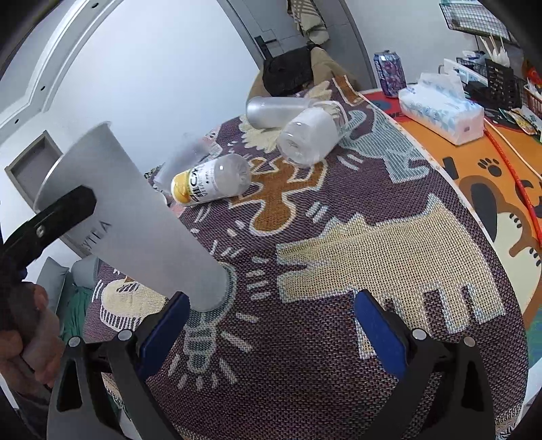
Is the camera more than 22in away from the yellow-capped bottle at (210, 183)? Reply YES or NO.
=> NO.
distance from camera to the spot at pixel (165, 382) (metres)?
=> 0.156m.
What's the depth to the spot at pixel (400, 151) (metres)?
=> 0.219m.
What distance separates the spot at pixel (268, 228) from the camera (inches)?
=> 9.3in.
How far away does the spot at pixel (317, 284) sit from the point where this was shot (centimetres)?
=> 16.6cm.
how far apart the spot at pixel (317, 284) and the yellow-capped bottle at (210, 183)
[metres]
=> 0.201m.
